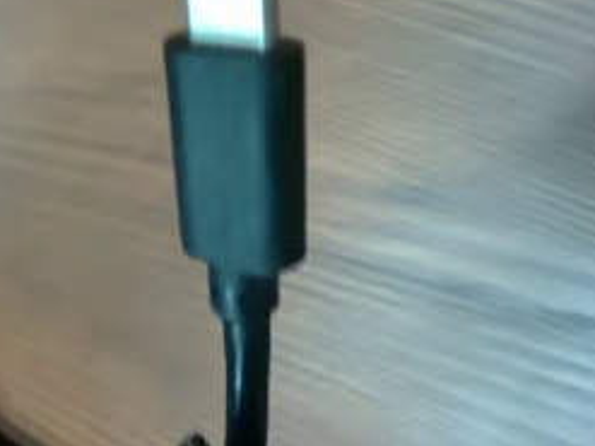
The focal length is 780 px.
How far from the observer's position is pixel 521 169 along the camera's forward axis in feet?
0.68

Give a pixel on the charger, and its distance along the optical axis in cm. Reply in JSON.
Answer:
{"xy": [232, 136], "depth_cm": 7.9}

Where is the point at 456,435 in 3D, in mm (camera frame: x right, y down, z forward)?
(50, 67, 250)

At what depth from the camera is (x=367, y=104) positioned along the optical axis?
0.22 m

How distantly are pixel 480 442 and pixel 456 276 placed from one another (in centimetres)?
5.7

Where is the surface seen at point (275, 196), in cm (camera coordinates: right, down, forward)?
(-0.2, -0.3, 8.1)

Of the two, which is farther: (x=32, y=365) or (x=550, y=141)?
(x=32, y=365)

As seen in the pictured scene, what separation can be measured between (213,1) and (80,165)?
0.22 meters

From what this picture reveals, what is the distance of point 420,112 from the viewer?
21.5cm

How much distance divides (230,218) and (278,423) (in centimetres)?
21.8

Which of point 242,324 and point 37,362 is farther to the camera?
point 37,362

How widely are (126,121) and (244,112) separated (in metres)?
0.20

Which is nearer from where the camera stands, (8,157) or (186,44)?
(186,44)

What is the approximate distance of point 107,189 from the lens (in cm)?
28.4

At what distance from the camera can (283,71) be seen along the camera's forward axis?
0.251ft

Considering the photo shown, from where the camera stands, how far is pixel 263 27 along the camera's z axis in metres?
0.08

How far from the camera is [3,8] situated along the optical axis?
27.6cm

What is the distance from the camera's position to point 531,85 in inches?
7.81
